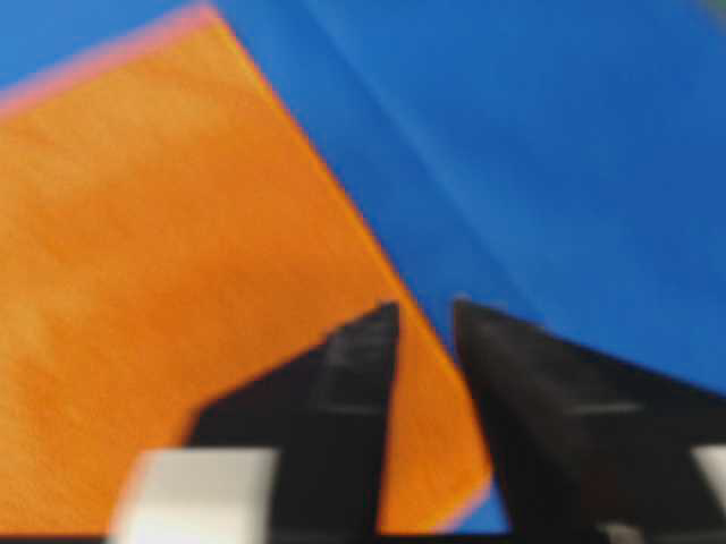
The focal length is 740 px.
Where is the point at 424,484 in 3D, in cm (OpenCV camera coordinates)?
(2.5, 7.5, 27.3)

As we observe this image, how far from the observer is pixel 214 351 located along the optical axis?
11.74 inches

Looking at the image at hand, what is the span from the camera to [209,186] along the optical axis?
0.332 meters

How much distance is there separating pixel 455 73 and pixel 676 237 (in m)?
0.128

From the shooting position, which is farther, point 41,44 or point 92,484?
point 41,44

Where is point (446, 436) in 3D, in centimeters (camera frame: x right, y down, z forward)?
(3.3, 5.9, 28.0)

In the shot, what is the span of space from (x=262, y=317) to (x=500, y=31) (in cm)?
18.8

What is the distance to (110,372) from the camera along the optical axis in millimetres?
298

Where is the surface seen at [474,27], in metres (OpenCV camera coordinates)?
(0.058, -0.127, 0.367)

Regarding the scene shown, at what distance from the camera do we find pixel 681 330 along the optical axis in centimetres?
28.6

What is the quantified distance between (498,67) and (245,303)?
0.167m

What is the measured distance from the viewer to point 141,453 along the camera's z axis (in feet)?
0.936

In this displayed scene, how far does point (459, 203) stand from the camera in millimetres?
321

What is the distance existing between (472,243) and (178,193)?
5.21 inches

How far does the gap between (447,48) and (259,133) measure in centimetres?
10.3

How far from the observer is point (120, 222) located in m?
0.326

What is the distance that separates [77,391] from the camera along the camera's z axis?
29.6 centimetres

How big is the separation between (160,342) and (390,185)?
120 mm

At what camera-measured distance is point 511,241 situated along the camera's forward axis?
310mm
